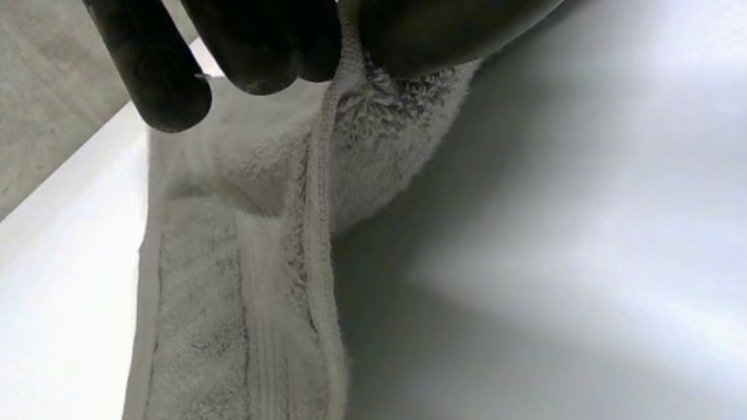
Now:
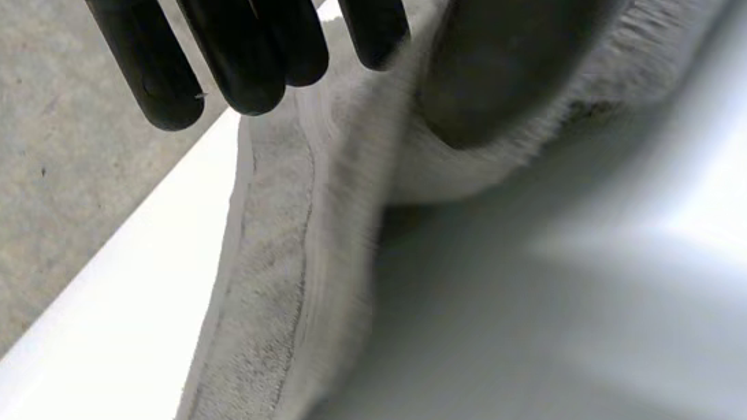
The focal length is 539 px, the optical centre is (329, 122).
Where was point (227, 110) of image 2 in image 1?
[90, 139]
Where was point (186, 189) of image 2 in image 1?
[38, 221]
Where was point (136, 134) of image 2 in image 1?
out of view
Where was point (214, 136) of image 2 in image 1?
[73, 166]
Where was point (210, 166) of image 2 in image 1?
[63, 199]
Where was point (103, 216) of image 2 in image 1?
out of view
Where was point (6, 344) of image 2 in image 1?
out of view
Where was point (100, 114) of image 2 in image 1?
out of view
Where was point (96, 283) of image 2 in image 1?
out of view
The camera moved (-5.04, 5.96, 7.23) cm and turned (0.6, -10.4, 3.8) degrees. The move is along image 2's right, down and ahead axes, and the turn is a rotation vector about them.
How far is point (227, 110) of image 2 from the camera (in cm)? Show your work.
Same point in image 1: (90, 139)
Lens distortion: small
With the camera's turn undone = (90, 139) rotated by (-0.6, 10.4, -3.8) degrees = (201, 155)
Parallax in y = 155 - 110 = 45 px
Pixels from centre = 155 - 122 = 33 px
Depth = (focal length * move down - pixels from centre * move ahead) / parallax = (539 * 5.96 - 33 * 7.23) / 45 = (3212.44 - 238.59) / 45 = 2973.85 / 45 = 66.1 cm
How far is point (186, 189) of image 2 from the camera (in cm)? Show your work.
Same point in image 1: (38, 221)
Lens distortion: small
With the camera's turn undone = (38, 221) rotated by (-0.6, 10.4, -3.8) degrees = (160, 234)
Parallax in y = 234 - 189 = 45 px
Pixels from centre = 234 - 122 = 112 px
Depth = (focal length * move down - pixels from centre * move ahead) / parallax = (539 * 5.96 - 112 * 7.23) / 45 = (3212.44 - 809.76) / 45 = 2402.68 / 45 = 53.4 cm
